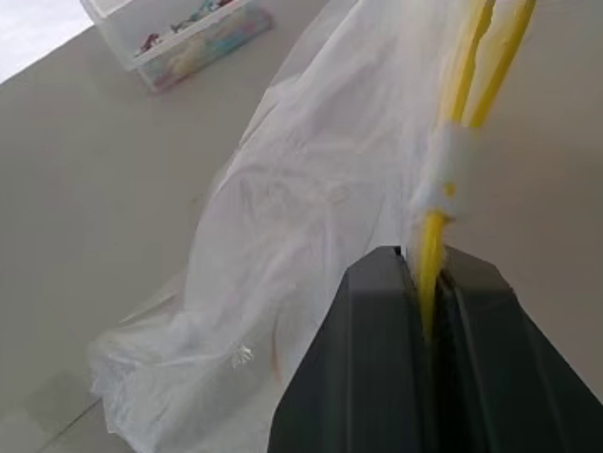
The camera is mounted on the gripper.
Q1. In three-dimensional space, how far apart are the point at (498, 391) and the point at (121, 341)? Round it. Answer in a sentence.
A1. Between the point at (498, 391) and the point at (121, 341), the distance is 0.20 m.

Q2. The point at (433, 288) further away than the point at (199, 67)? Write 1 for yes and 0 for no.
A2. 0

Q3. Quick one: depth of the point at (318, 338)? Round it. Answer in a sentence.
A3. From the lens, the point at (318, 338) is about 0.07 m away.

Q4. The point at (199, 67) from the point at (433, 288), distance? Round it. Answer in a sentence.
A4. The point at (199, 67) and the point at (433, 288) sit about 0.36 m from each other.

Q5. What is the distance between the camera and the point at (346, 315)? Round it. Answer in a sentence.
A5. The depth of the point at (346, 315) is 0.07 m.

